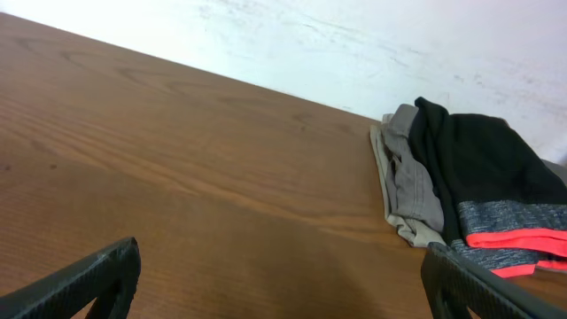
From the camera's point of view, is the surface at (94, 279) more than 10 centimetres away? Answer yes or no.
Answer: no
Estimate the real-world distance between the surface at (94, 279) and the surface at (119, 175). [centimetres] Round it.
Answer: about 28 centimetres
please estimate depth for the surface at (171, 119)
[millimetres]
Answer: about 436 millimetres
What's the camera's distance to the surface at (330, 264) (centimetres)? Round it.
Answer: about 29 centimetres
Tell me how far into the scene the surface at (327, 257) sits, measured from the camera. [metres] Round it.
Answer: about 0.30 metres
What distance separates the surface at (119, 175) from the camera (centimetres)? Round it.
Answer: about 32 centimetres
